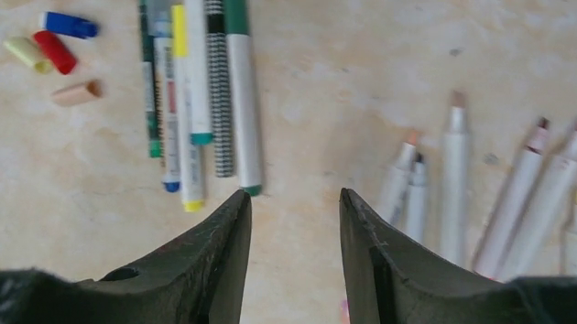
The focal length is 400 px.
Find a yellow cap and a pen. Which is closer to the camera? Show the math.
Yellow cap: at (21, 47), depth ≈ 26.1 cm
Pen: at (455, 138), depth ≈ 19.8 cm
Depths: 19.8 < 26.1
Closer: pen
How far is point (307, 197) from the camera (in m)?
0.228
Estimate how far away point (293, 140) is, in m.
0.227
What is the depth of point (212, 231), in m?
0.099
